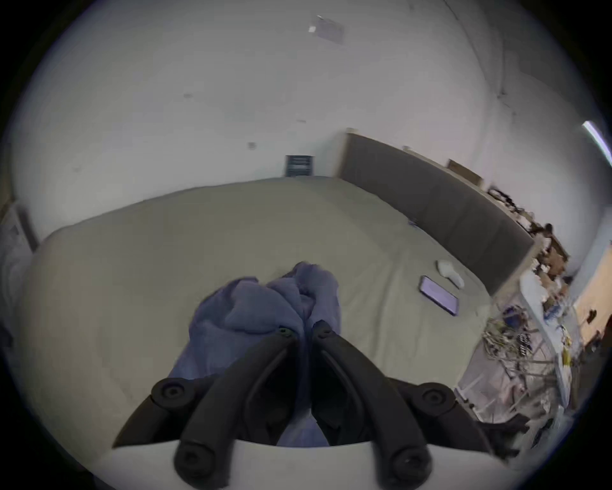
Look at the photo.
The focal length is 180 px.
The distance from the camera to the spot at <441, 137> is sixty-one inches.
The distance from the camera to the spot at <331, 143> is forty-two inches.
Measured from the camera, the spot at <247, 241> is twenty inches away.
